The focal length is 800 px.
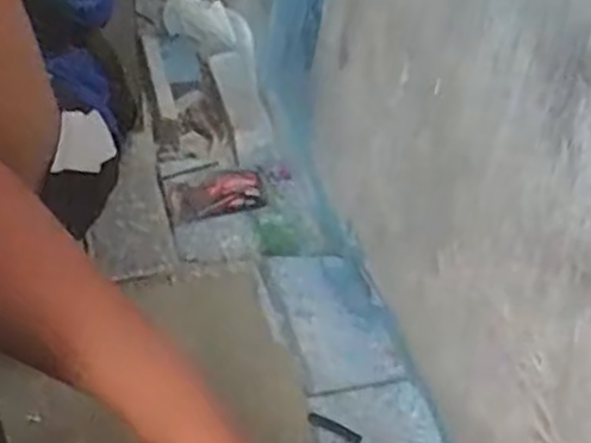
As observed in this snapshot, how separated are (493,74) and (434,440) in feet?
1.190

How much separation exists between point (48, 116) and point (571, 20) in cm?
38.3

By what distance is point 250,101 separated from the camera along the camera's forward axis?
1217 mm

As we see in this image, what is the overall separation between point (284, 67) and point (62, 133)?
520 millimetres

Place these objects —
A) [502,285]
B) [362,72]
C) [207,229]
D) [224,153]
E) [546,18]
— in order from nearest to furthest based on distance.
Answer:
[546,18] < [502,285] < [362,72] < [207,229] < [224,153]

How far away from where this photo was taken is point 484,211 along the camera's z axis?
0.673m

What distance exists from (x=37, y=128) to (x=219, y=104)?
0.676 metres

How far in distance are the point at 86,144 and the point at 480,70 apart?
34.1 cm

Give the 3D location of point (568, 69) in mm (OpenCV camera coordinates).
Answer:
(183, -102, 540)

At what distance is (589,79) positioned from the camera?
524 millimetres

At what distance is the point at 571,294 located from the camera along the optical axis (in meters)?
0.554

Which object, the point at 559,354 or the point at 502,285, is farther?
the point at 502,285

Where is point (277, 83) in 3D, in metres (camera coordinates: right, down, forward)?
(-0.027, -0.199, 1.159)

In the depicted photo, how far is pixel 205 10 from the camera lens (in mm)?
1288

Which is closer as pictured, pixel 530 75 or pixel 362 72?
pixel 530 75

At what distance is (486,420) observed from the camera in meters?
0.720

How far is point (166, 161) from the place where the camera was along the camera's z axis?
48.38 inches

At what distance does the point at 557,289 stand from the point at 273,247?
1.797 feet

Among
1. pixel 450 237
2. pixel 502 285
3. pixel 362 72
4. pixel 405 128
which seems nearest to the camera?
pixel 502 285

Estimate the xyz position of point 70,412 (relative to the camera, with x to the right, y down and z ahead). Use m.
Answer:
(-0.204, 0.174, 0.723)

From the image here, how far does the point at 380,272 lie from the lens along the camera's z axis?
0.909 meters

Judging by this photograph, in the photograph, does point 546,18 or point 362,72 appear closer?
point 546,18

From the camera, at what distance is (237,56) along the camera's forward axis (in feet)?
4.178
